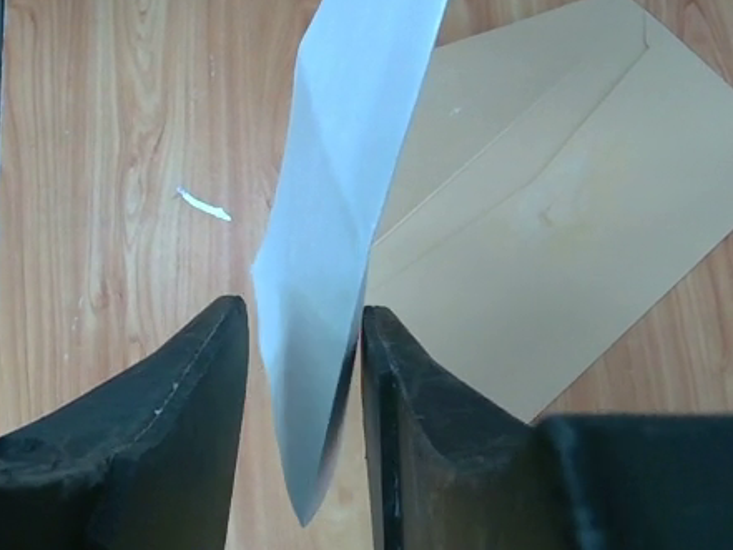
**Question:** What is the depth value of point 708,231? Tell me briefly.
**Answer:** 35.1 centimeters or so.

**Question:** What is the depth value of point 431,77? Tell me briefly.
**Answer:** 36.7 centimeters or so.

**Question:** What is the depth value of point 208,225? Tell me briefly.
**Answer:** 35.7 centimeters or so.

